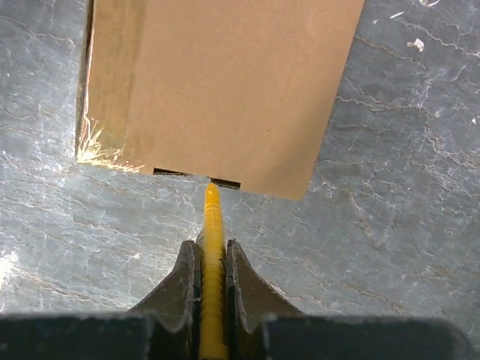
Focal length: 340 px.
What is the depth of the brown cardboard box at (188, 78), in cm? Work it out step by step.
Real size ≈ 13.8 cm
Opposite edges: (86, 63), (333, 100)
Apparent size = √((333 − 86)² + (100 − 63)²) = 250 px
Distance from the camera = focal length × real size ÷ apparent size = 340 × 13.8 ÷ 250 = 18.8 cm
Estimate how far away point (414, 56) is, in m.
0.209
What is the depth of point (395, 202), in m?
0.239
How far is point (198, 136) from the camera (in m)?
0.188
